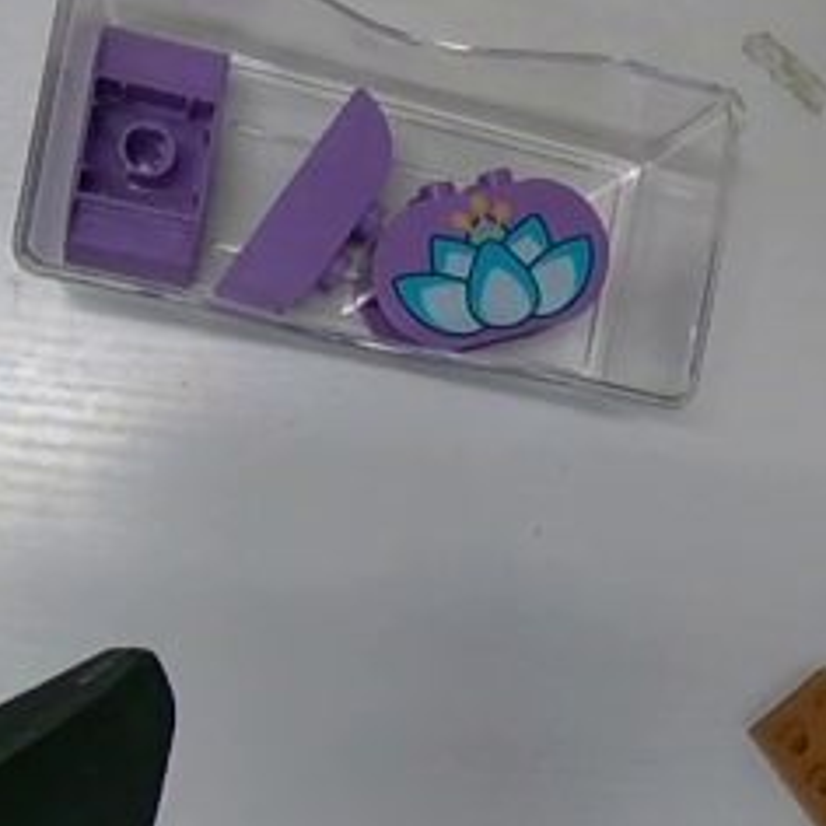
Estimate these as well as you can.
width of the purple lego seen at (159, 92) in scene: 3.2 centimetres
length of the purple lego seen at (159, 92): 6.1 centimetres
the purple lego seen at (159, 92) distance from lens: 34.2 centimetres
